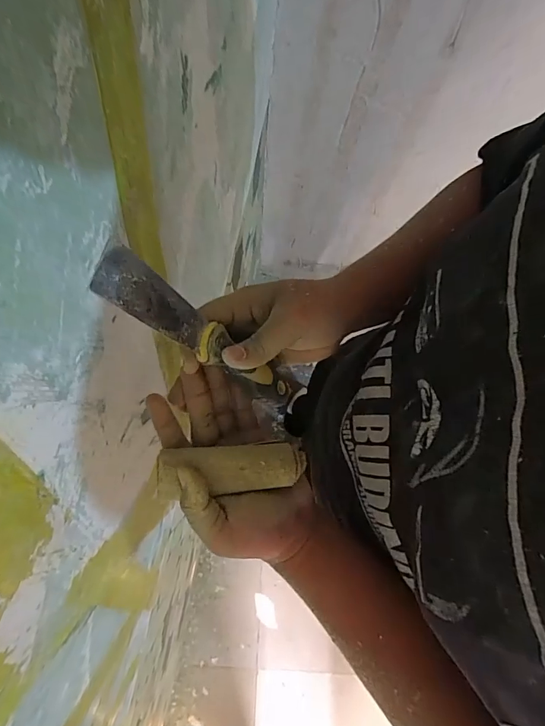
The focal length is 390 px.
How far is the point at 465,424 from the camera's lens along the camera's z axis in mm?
196

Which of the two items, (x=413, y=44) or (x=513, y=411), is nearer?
(x=513, y=411)

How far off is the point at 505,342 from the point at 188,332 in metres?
0.180

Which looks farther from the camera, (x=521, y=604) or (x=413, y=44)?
(x=413, y=44)

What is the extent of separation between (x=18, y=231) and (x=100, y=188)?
0.228 feet

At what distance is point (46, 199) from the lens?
15.3 centimetres

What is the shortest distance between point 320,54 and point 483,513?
2.950 feet

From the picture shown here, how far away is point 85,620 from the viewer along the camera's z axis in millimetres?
320

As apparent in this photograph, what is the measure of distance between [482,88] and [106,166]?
87.6cm

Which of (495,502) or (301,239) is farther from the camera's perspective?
(301,239)

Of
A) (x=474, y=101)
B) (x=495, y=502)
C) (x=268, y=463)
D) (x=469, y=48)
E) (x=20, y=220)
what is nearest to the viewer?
(x=20, y=220)

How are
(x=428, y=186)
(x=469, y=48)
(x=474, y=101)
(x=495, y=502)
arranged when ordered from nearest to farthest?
(x=495, y=502) → (x=469, y=48) → (x=474, y=101) → (x=428, y=186)

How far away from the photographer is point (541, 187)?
19.8 centimetres

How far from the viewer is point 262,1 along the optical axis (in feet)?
2.106

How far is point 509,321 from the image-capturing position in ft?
0.596

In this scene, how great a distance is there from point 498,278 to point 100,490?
0.962 feet

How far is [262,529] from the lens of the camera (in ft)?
0.898

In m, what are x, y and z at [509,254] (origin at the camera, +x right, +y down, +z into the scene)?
(0.109, -0.051, 0.191)

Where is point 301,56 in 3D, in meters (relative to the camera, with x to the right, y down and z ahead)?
(0.052, -0.601, 0.770)

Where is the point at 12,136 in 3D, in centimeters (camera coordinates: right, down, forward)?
(-9.0, -7.8, 12.8)

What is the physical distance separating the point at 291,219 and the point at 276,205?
92 mm

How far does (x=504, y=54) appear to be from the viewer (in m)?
0.717

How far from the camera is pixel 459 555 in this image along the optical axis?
0.178 m
